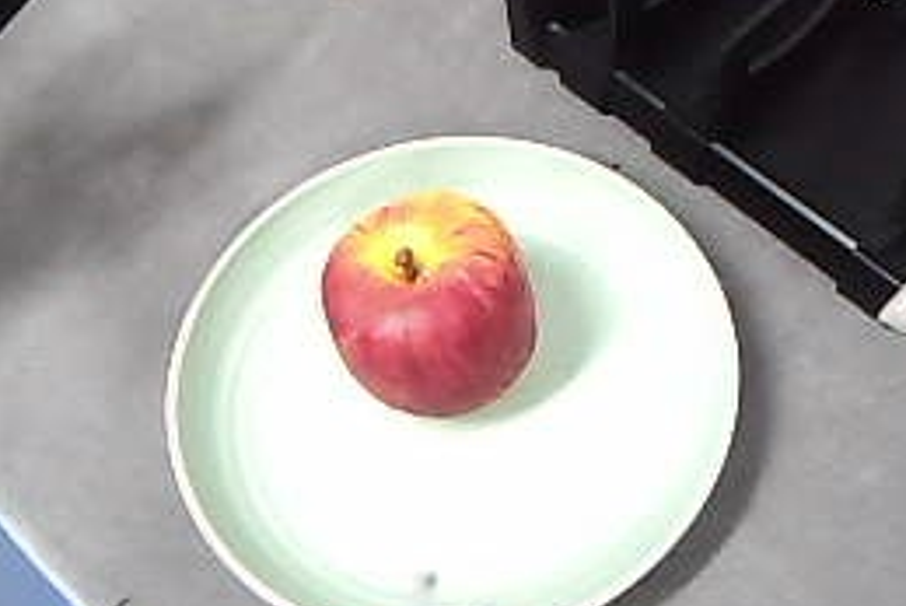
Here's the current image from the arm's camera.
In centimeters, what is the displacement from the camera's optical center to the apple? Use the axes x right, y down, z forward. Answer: [0.5, -2.6, 50.6]
